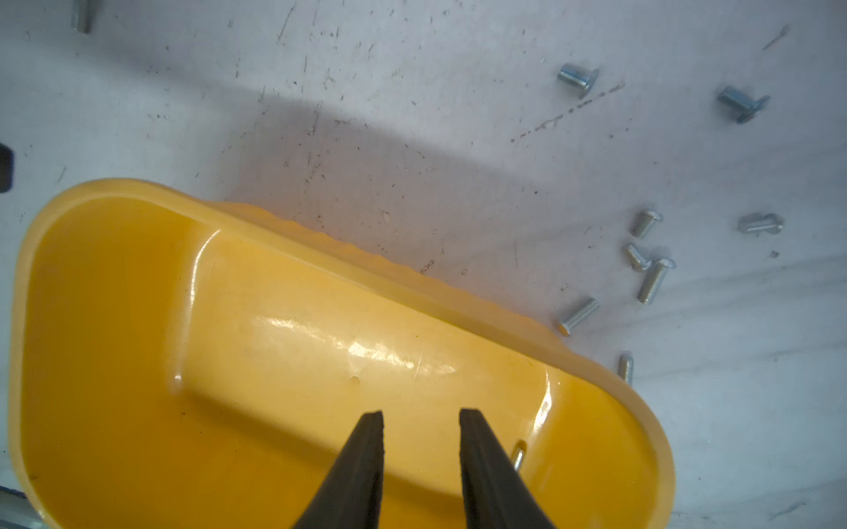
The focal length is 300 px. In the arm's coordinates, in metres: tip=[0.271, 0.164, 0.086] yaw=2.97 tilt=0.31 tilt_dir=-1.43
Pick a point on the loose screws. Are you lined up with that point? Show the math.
Loose screws: at (649, 278)
Spot straight below the gripper: (433, 333)
Error right in the picture ≈ 0.110 m
Error up in the picture ≈ 0.032 m
Picture right, in the arm's axes = (cos(yaw), sin(yaw)) = (cos(2.97), sin(2.97)) = (-0.985, 0.171)
Picture up, in the arm's axes = (-sin(yaw), cos(yaw)) = (-0.171, -0.985)
Move = error right × picture right + error up × picture up = 0.110 × (-0.985, 0.171) + 0.032 × (-0.171, -0.985) = (-0.114, -0.013) m
Goal = tip + move = (0.271, 0.164) + (-0.114, -0.013) = (0.157, 0.151) m
Length of the move = √((-0.114)² + (-0.013)²) = 0.115 m
Lined up (within 0.02 m)? 0.115 ≥ 0.02, so no
